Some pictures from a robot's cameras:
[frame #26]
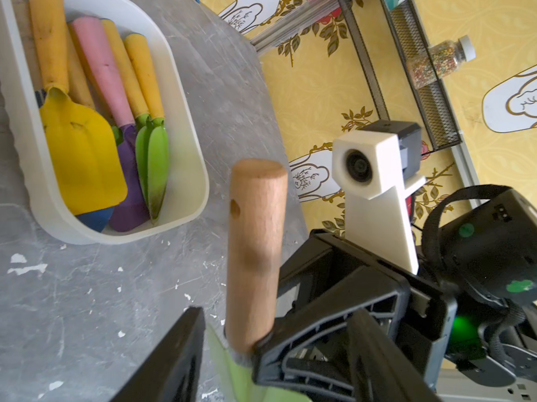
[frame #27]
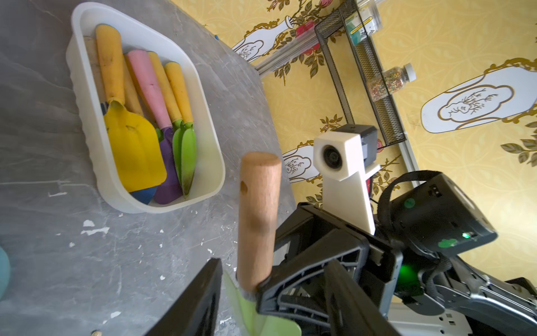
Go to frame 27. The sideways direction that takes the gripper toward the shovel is left.
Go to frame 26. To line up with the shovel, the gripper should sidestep left.
